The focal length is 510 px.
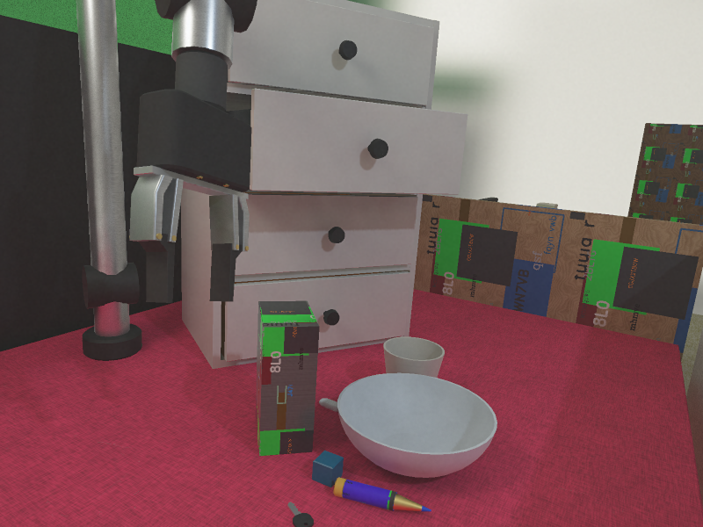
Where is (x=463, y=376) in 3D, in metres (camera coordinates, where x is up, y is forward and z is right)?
(-0.188, 0.840, 0.186)

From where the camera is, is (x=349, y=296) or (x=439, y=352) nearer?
(x=439, y=352)

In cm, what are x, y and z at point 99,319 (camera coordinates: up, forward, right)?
(-8.9, 80.7, -40.1)

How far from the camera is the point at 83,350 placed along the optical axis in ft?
2.666

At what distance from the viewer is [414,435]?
0.649m

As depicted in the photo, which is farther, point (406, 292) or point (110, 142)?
point (406, 292)

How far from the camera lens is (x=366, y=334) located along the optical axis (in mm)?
922

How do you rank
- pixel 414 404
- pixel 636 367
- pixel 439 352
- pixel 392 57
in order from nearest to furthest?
pixel 414 404 → pixel 439 352 → pixel 392 57 → pixel 636 367

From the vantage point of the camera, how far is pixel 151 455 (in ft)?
1.896

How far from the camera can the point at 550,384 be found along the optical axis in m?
0.833

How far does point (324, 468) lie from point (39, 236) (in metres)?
0.647

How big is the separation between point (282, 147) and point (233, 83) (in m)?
0.149

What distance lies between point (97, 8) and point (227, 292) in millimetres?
529

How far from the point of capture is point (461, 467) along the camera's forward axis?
0.542m

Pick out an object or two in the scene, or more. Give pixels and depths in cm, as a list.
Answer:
- key [300,517]: 49.4 cm
- box [286,377]: 57.4 cm
- bowl [416,423]: 66.7 cm
- marker [374,496]: 51.4 cm

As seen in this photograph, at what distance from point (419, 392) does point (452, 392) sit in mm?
44

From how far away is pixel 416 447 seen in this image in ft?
2.041

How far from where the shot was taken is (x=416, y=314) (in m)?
1.145
